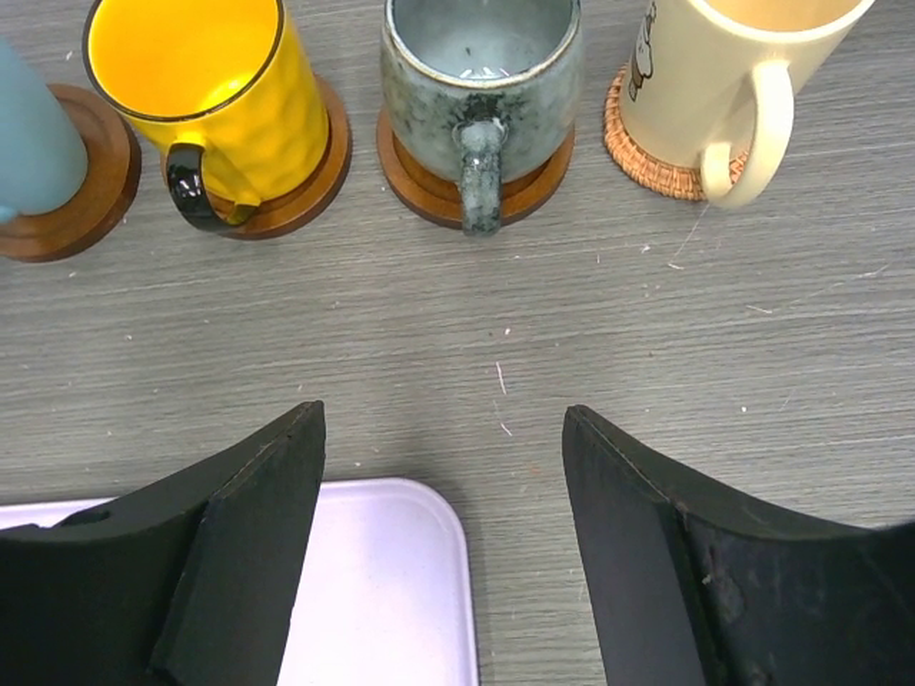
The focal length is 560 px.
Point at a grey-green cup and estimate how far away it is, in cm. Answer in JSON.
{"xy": [488, 60], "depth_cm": 30.1}
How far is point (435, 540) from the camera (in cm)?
27.3
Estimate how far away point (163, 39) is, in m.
0.269
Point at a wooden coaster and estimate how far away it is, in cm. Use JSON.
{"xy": [59, 235], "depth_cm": 31.3}
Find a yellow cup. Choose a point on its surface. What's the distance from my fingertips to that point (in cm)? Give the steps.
Where the fingertips would meet: at (441, 416), depth ≈ 14.9 cm
Yellow cup: at (210, 77), depth ≈ 30.4 cm
Forward = object depth − fingertip depth = 30.4 − 14.9 = 15.5 cm
Right of the fingertips ≈ -12.9 cm
Down from the fingertips ≈ -16.6 cm
Distance = √(forward² + right² + down²) = √(15.5² + (-12.9)² + (-16.6)²) = 26.1 cm
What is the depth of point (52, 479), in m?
0.295
